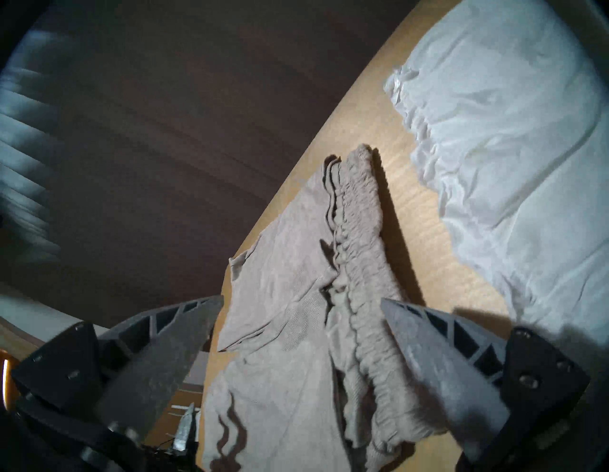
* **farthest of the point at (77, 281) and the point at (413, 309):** point at (77, 281)
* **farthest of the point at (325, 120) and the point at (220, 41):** point at (325, 120)
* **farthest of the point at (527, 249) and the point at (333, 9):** point at (333, 9)
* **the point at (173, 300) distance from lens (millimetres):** 2183
